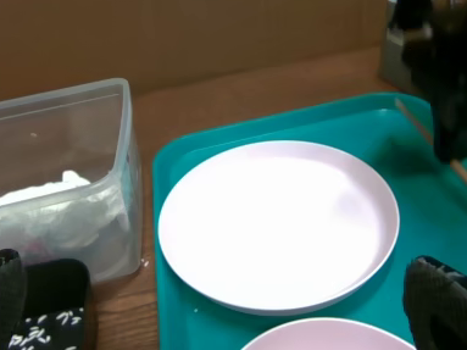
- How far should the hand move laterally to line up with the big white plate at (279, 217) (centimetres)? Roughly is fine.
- Right by 5 centimetres.
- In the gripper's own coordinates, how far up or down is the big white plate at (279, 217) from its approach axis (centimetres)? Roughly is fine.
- Down by 14 centimetres.
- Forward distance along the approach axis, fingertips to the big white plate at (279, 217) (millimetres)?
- 195 millimetres.
